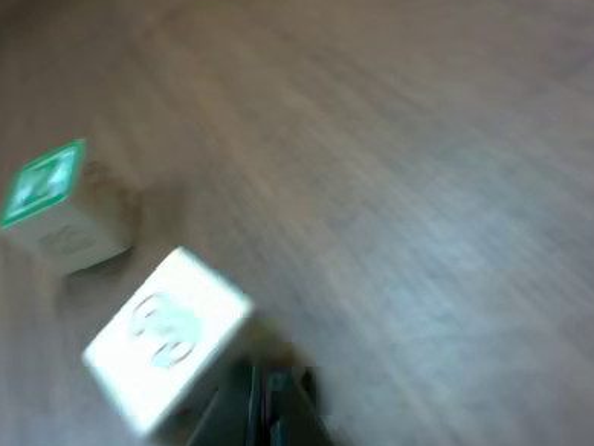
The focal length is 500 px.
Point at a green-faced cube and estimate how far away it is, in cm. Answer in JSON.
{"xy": [61, 210], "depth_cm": 15.3}
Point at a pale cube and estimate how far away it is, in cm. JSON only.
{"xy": [167, 339], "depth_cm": 8.4}
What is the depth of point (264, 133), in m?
0.174
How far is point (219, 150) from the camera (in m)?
0.181
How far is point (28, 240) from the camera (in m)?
0.161
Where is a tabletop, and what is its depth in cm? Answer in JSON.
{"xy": [512, 109], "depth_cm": 13.0}
